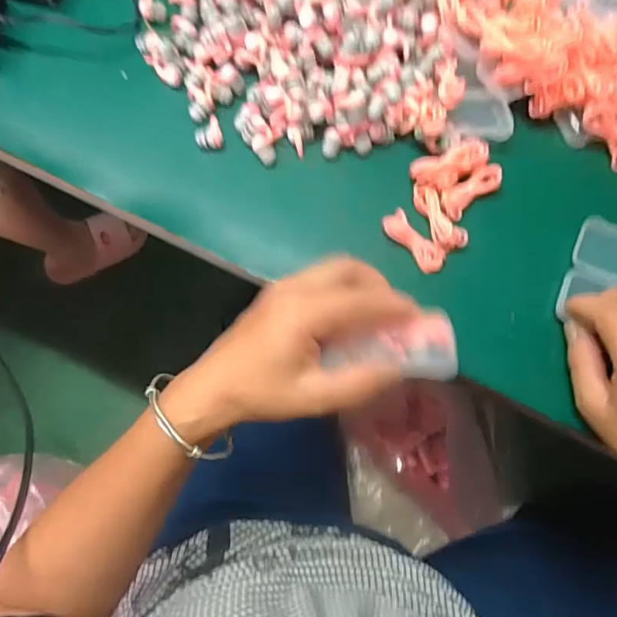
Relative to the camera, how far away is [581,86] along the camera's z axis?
0.359m

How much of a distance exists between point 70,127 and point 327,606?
0.374 m

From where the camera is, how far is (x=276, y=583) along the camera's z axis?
31.1 centimetres

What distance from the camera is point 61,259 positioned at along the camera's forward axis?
96.3 centimetres

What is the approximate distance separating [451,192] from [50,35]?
0.325 meters

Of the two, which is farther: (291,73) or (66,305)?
(66,305)

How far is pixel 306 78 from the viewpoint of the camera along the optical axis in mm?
373

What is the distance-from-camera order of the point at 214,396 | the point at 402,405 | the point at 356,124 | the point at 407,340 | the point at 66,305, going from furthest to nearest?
the point at 66,305 → the point at 402,405 → the point at 356,124 → the point at 407,340 → the point at 214,396

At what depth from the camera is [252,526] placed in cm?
39.5

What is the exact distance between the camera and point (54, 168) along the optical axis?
35.2 cm

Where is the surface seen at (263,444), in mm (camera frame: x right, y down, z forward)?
(-56, 165, 586)

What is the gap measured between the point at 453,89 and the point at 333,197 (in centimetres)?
11.0

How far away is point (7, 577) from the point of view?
0.270 metres

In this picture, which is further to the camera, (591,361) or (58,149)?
(58,149)

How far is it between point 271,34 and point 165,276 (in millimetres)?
916

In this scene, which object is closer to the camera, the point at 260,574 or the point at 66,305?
the point at 260,574

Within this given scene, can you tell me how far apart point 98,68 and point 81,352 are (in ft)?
2.955

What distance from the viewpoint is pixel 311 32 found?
0.366 meters

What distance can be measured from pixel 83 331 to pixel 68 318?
4.4cm

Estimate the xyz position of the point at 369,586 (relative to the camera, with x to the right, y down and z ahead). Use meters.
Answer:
(0.042, 0.194, 0.337)

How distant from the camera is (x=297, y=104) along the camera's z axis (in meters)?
0.352

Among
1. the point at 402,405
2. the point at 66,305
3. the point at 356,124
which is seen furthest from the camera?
the point at 66,305

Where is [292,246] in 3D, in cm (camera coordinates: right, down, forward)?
(-1.2, -4.4, 35.5)
